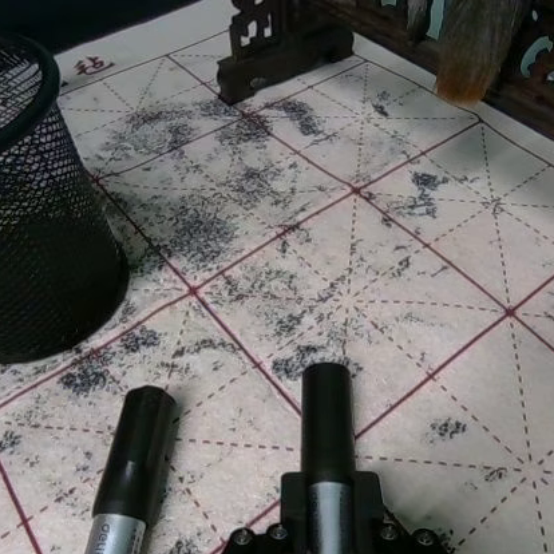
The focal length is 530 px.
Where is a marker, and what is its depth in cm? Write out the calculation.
Pixel: (137, 465)
Edges: (93, 511), (150, 525)
Size in pixels = sqrt((150 - 93)^2 + (525 - 511)^2) = 59 px
Physical size ≈ 1.9 cm
Distance from the camera = focal length * physical size / size in pixels = 530 * 1.9 / 59 = 17.1 cm
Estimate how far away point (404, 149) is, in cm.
30.0
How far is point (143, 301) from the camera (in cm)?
23.9
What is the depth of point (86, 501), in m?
0.19
